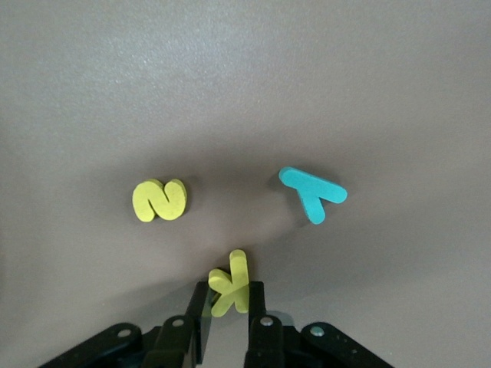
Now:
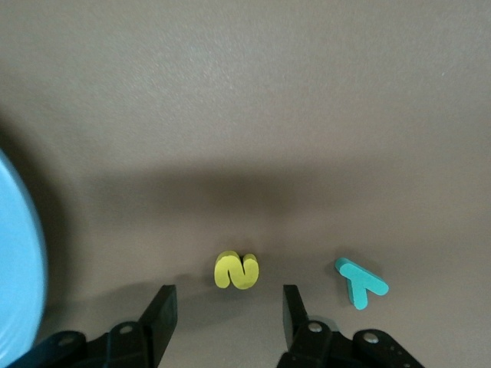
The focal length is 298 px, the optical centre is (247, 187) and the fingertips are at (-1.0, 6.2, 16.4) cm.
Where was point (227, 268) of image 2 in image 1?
[146, 197]
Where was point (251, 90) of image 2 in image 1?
out of view
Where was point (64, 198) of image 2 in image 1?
out of view
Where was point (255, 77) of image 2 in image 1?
out of view
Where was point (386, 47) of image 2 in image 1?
out of view
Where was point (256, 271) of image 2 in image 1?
[181, 195]
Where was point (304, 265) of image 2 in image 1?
[242, 182]
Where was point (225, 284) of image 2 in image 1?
[150, 217]
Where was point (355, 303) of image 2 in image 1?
[310, 217]
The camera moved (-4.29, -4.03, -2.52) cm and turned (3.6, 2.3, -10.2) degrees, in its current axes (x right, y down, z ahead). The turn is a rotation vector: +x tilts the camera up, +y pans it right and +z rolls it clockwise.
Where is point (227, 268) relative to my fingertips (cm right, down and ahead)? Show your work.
Same point in image 1: (146, 197)
Lens distortion: small
With the camera's turn undone = (146, 197) rotated by (-3.6, -2.3, 10.2) degrees = (130, 197)
Shift in x = 130 - 227 = -97 px
Pixels from centre = 130 - 247 = -117 px
Depth = (focal length * move right - pixels from centre * move ahead) / shift = (298 * (-4.29) - (-117) * (-2.52)) / (-97) = (-1278.42 - 294.84) / (-97) = -1573.26 / (-97) = 16.2 cm
Right of the camera = (x - centre x) * depth / focal length = (227 - 247) * 16.2 / 298 = -1.1 cm
Down from the camera = (y - centre y) * depth / focal length = (268 - 187) * 16.2 / 298 = 4.4 cm
Offset = (right, down, depth) - fingertips = (-1.1, 4.4, 16.2) - (-1.0, 6.2, 16.4) = (-0.1, -1.8, -0.2) cm
Between the fingers? maybe
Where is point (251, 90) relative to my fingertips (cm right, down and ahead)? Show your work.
Same point in image 1: out of view, so can't triangulate
Depth: about 15.5 cm
Right of the camera = (x - centre x) * depth / focal length = (251 - 247) * 15.5 / 298 = 0.2 cm
Down from the camera = (y - centre y) * depth / focal length = (90 - 187) * 15.5 / 298 = -5.0 cm
Offset = (right, down, depth) - fingertips = (0.2, -5.0, 15.5) - (-1.0, 6.2, 16.4) = (1.2, -11.2, -0.9) cm
Between the fingers? no
